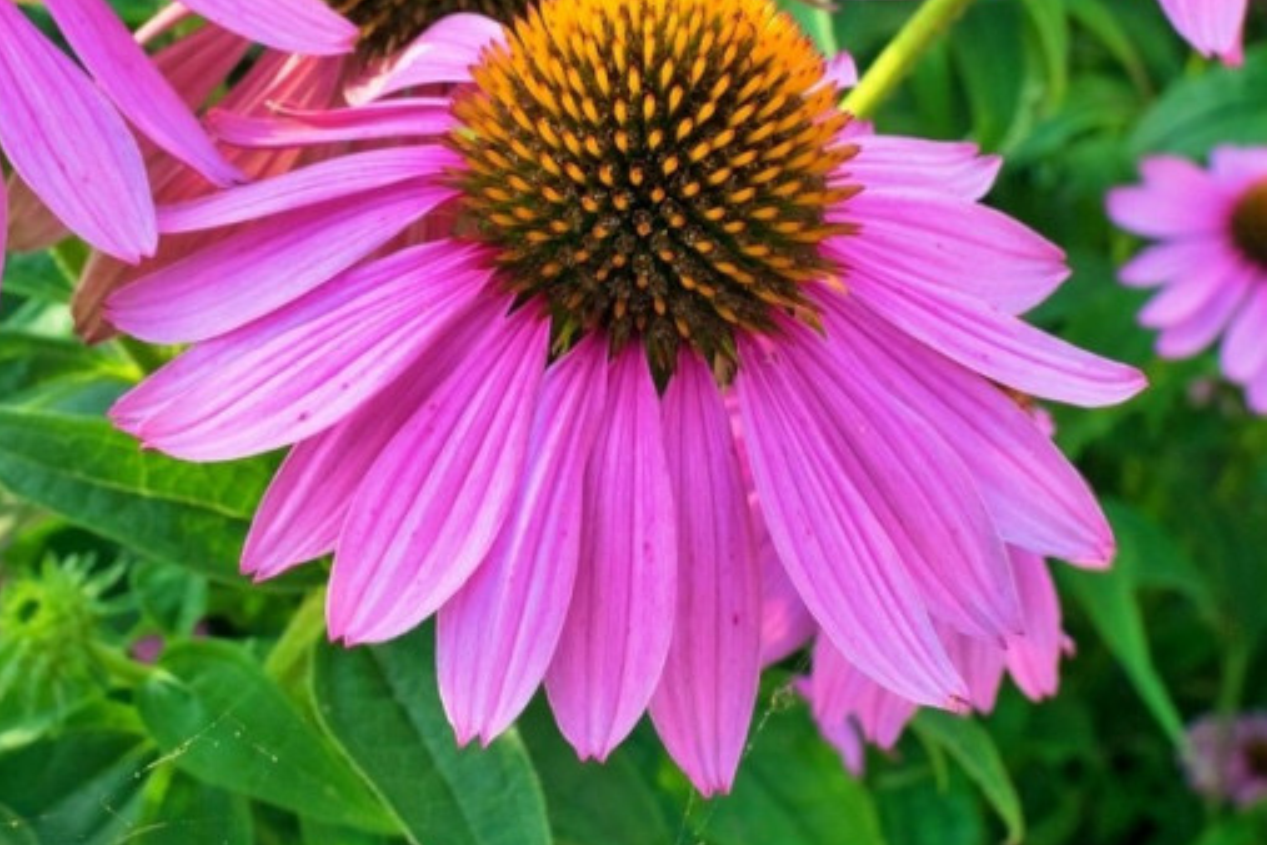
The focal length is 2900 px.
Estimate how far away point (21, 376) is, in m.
0.30
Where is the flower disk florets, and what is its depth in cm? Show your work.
Pixel: (653, 161)
Edges: (513, 31), (813, 306)
Apparent span = √((813 - 513)² + (306 - 31)²) = 407 px
Physical span ≈ 3.6 cm
Distance = focal length × physical span / apparent span = 2900 × 3.6 / 407 = 25.7 cm
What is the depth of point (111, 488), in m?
0.27
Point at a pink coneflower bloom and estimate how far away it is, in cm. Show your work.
Pixel: (631, 363)
Edges: (128, 288), (1088, 491)
Apparent span = √((1088 - 128)² + (491 - 288)²) = 981 px
Physical span ≈ 8.5 cm
Distance = focal length × physical span / apparent span = 2900 × 8.5 / 981 = 25.1 cm
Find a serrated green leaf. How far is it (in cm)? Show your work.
Pixel: (248, 736)
Edges: (158, 666), (388, 831)
Apparent span = √((388 - 158)² + (831 - 666)²) = 283 px
Physical span ≈ 2.6 cm
Distance = focal length × physical span / apparent span = 2900 × 2.6 / 283 = 26.6 cm
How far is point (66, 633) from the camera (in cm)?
28.7
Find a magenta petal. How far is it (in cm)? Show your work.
Pixel: (710, 588)
Edges: (695, 358), (715, 788)
Apparent span = √((715 - 695)² + (788 - 358)²) = 430 px
Physical span ≈ 3.6 cm
Distance = focal length × physical span / apparent span = 2900 × 3.6 / 430 = 24.3 cm
